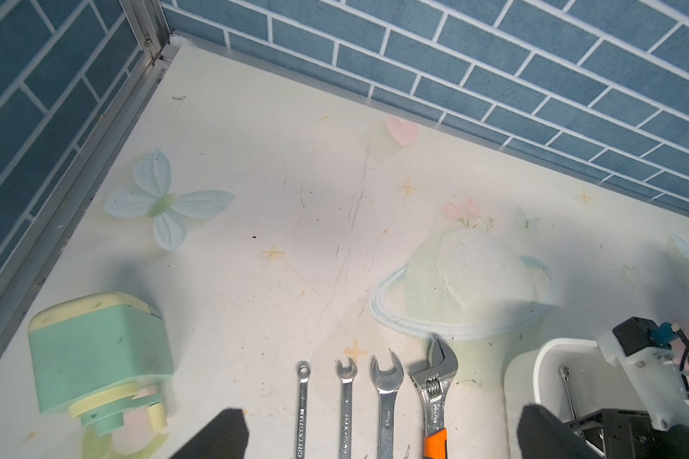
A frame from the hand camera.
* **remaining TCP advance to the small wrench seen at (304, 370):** 14.8 cm
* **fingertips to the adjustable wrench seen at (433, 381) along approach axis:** 15.7 cm
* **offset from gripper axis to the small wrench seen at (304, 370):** Left by 7.7 cm / down by 15.3 cm
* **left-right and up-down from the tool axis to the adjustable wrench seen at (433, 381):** Right by 5.5 cm / down by 17.9 cm
